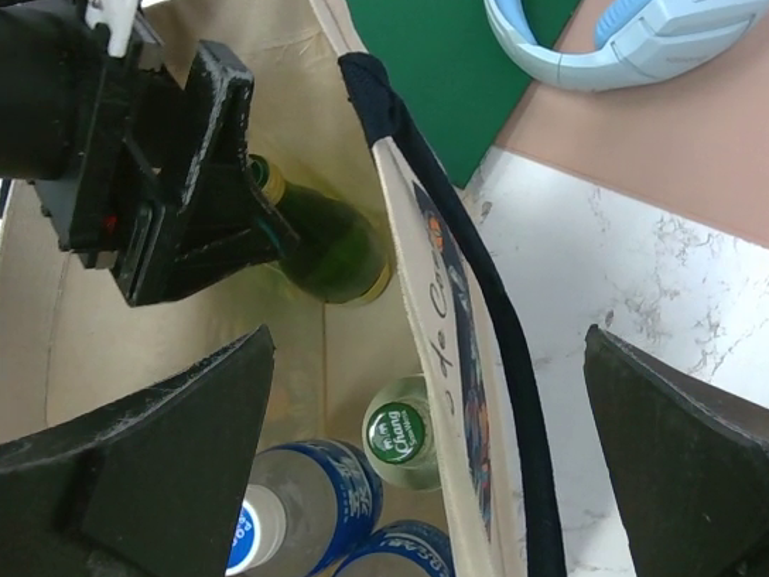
Suppose a toy car drives from the bag near x=71, y=351 straight to the photo's right side. Does it have to cross the middle of the photo?
Options: yes | no

yes

Swinging the camera to the right, is the bag near x=71, y=351 lost from view later or earlier than the middle of the current shot?
Options: earlier | later

earlier

